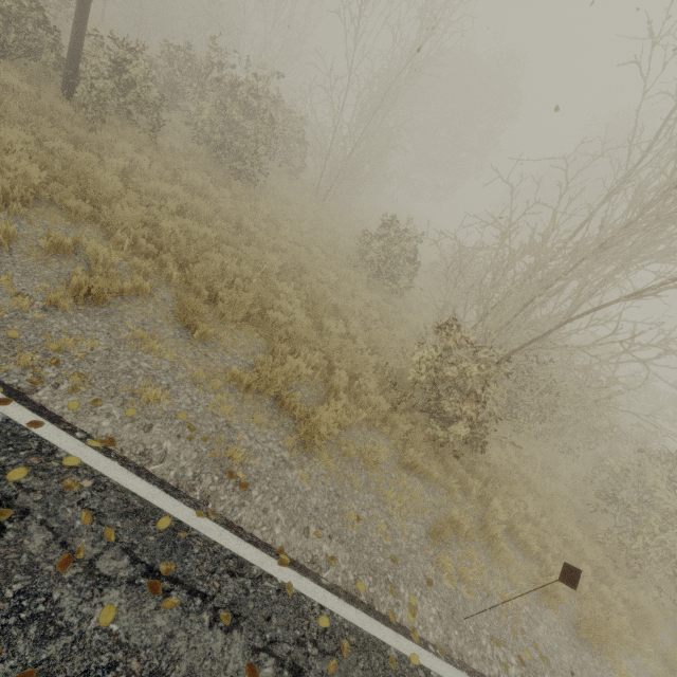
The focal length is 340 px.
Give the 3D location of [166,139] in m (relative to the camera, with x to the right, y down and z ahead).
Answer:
(-5.96, -6.92, 11.74)

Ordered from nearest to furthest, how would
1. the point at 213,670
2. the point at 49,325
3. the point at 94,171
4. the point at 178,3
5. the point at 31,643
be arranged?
the point at 31,643 → the point at 213,670 → the point at 49,325 → the point at 94,171 → the point at 178,3

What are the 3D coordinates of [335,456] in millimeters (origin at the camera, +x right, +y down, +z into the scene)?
(-46, 2036, 5844)

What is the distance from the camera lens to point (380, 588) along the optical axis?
4.55 meters

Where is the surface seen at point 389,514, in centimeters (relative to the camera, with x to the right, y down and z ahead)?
(85, 291, 560)

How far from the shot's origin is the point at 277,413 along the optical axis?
5.80 metres

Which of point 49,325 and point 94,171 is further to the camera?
point 94,171

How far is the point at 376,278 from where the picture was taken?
13836mm

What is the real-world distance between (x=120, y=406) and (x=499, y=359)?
6.82 metres

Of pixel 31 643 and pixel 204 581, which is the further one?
pixel 204 581

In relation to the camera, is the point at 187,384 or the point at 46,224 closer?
the point at 187,384

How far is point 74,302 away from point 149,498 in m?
3.30

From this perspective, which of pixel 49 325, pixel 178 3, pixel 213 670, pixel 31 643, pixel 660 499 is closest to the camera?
pixel 31 643

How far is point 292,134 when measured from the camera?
16.6m

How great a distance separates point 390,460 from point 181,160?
1114 centimetres

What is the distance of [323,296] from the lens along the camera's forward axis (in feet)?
31.2

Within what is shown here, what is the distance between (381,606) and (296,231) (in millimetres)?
11413

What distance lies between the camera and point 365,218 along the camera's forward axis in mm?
21547

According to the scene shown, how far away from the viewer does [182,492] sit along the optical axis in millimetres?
3969

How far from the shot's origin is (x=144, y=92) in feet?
32.4

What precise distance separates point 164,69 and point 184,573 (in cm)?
1650

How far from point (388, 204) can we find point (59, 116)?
27335 mm

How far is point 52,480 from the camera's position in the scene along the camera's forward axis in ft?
10.7
